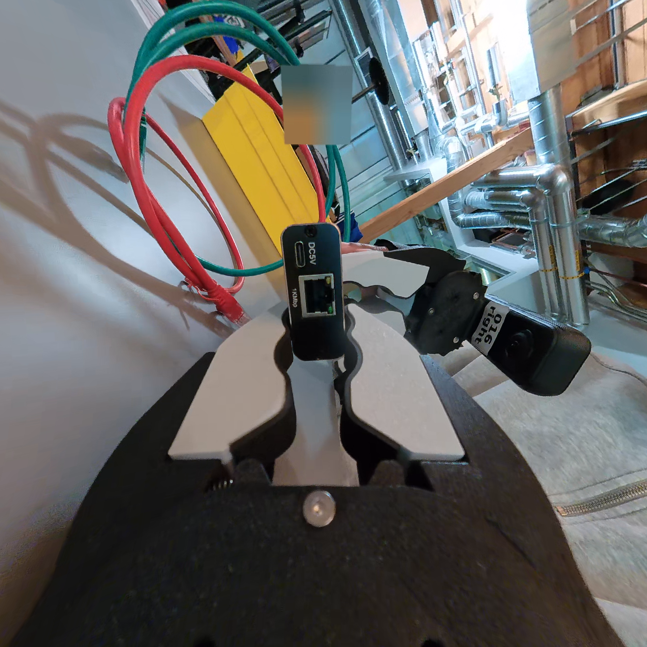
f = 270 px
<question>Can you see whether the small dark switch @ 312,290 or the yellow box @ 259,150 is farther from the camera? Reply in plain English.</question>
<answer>Between the small dark switch @ 312,290 and the yellow box @ 259,150, the more distant from the lens is the yellow box.</answer>
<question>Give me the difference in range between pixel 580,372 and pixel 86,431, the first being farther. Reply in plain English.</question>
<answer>Pixel 580,372 is farther from the camera than pixel 86,431 by 23.0 centimeters.</answer>
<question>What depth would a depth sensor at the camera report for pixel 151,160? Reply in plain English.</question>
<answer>The distance between the lens and pixel 151,160 is 21.9 centimeters.</answer>
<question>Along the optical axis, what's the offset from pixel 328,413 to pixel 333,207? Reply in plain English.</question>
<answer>The offset in depth of pixel 333,207 relative to pixel 328,413 is 140.9 centimeters.</answer>
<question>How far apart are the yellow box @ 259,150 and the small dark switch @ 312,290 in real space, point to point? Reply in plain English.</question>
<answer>The direct distance between the yellow box @ 259,150 and the small dark switch @ 312,290 works out to 41.2 centimeters.</answer>
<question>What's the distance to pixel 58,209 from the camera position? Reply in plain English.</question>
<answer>The distance from the camera to pixel 58,209 is 12.0 centimeters.</answer>
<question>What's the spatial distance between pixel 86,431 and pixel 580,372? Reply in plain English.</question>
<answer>The estimated distance from pixel 580,372 to pixel 86,431 is 44.6 centimeters.</answer>
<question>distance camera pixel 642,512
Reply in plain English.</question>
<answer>The camera is separated from pixel 642,512 by 22.2 centimeters.</answer>
